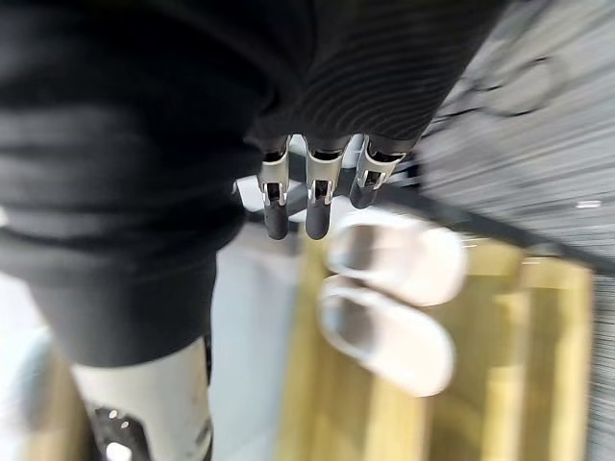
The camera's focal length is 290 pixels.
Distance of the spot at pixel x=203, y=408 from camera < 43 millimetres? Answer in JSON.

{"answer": false}

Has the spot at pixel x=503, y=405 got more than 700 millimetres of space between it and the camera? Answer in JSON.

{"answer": false}

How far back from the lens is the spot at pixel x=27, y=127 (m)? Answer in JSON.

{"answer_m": 0.04}

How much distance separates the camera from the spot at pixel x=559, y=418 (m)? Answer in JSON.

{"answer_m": 0.47}

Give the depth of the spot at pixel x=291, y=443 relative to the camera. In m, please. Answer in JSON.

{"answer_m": 0.51}

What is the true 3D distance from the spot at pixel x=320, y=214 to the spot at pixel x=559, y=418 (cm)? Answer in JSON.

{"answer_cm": 61}

